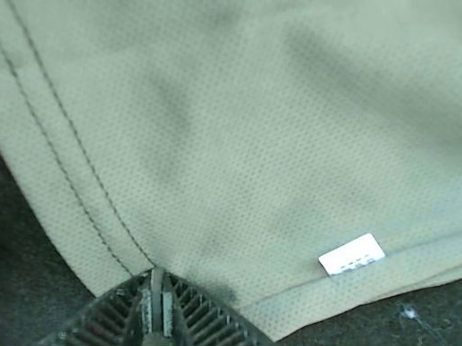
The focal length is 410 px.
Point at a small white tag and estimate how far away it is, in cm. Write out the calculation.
Position in the image: (362, 250)
Opposite edges: (325, 268), (378, 244)
Apparent size = sqrt((378 - 325)^2 + (268 - 244)^2) = 58 px
Real size: about 2.1 cm
Depth = focal length * real size / apparent size = 410 * 2.1 / 58 = 14.8 cm
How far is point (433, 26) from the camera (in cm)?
11.9
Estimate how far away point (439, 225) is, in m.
0.143
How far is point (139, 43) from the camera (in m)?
0.114
